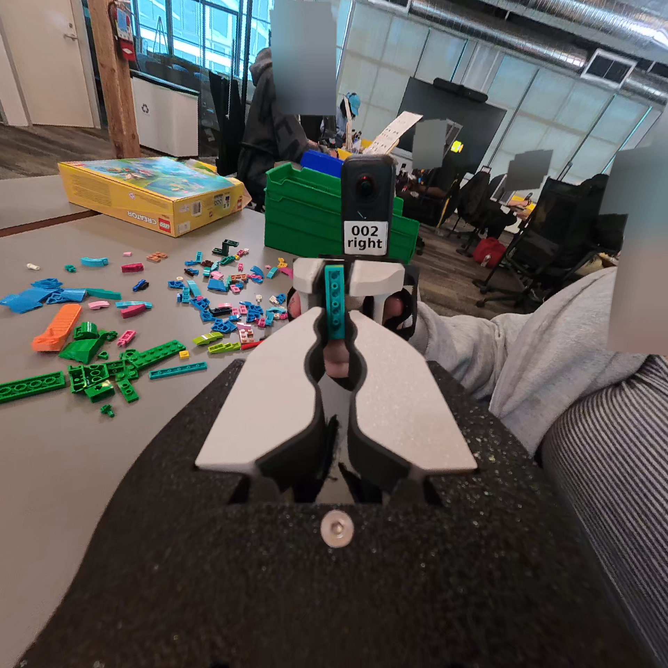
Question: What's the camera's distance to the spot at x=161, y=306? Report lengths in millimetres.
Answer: 334 mm

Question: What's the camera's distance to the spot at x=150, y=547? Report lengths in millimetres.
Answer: 50 mm

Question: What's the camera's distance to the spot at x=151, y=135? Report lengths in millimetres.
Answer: 3622 mm

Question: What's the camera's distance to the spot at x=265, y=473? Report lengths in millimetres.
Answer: 64 mm

